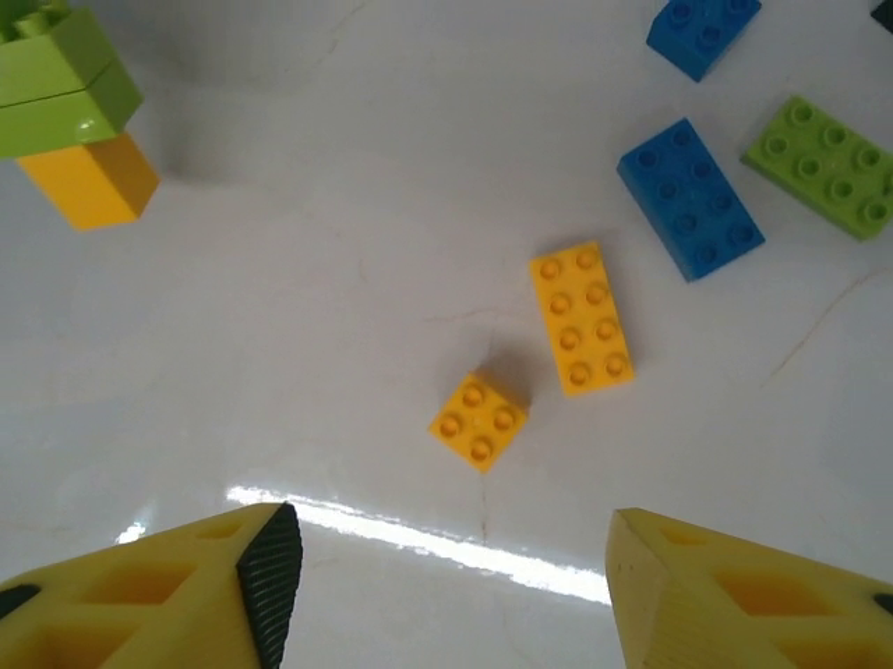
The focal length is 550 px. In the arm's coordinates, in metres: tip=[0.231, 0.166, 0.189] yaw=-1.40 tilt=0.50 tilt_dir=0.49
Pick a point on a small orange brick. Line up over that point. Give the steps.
Small orange brick: at (477, 420)
Going straight down, the gripper lands at: (505, 417)
Error right in the image ≈ -0.012 m
Error up in the image ≈ -0.002 m
Image right, in the arm's axes = (cos(yaw), sin(yaw)) = (cos(-1.40), sin(-1.40)) = (0.170, -0.985)
Image up, in the arm's axes = (-sin(yaw), cos(yaw)) = (0.985, 0.170)
Move = error right × image right + error up × image up = -0.012 × (0.170, -0.985) + (-0.002) × (0.985, 0.170) = (-0.004, 0.011) m
New position = tip + move = (0.231, 0.166) + (-0.004, 0.011) = (0.227, 0.177) m
Distance to move = √((-0.004)² + 0.011²) = 0.012 m
Already lined up (within 0.02 m)? 0.012 < 0.02, so yes
